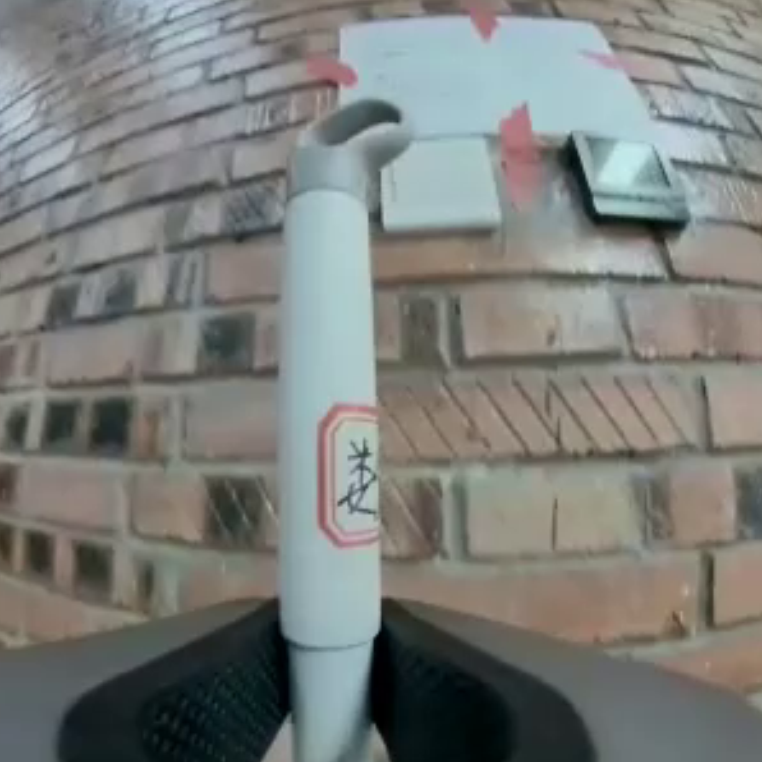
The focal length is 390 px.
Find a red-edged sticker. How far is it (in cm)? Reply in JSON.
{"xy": [346, 438], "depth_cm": 9.1}
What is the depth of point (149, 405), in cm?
29.0
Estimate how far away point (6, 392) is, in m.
0.34
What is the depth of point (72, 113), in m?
0.42
